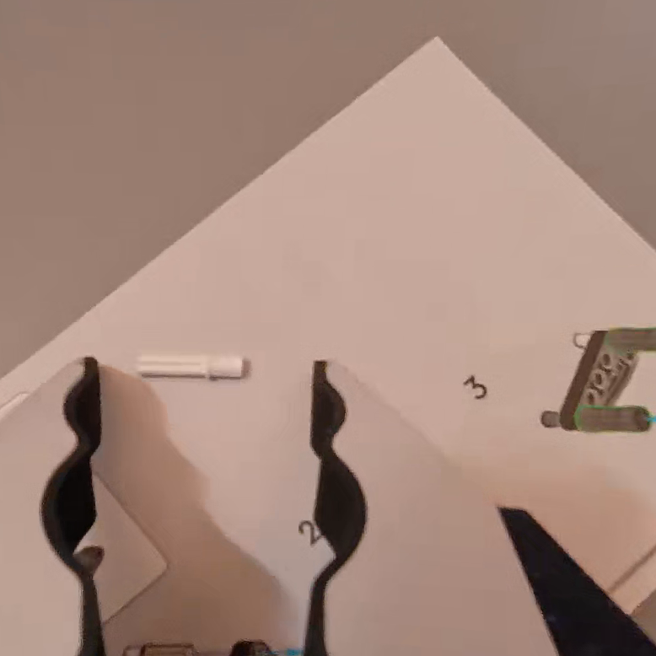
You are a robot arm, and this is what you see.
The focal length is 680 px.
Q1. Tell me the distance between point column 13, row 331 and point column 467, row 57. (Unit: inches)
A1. Estimated: 5.1 in.

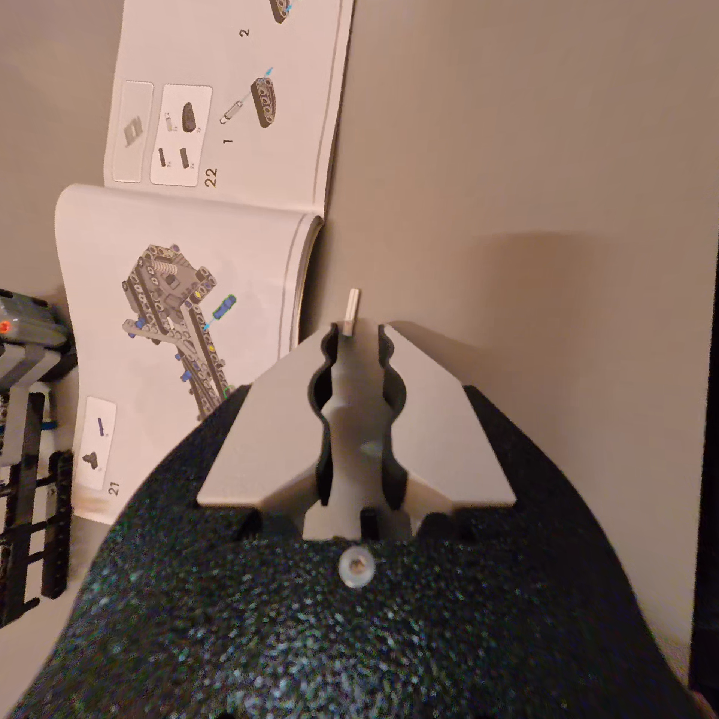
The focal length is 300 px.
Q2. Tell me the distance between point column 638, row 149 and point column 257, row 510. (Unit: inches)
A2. Estimated: 8.1 in.

